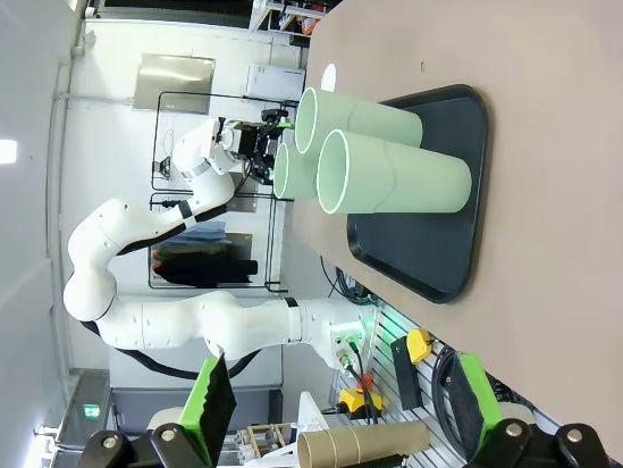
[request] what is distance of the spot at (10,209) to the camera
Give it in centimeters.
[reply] Estimated at 269.0 centimeters.
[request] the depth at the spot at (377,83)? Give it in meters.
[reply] 0.676 meters or so.
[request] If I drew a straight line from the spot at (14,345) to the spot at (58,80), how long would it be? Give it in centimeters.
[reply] About 251.6 centimeters apart.
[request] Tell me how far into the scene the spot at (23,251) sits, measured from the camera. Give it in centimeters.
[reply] 299.9 centimeters from the camera.
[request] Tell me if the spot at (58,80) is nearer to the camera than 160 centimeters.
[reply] No.
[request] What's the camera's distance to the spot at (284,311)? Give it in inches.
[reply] The camera is 37.4 inches from the spot at (284,311).
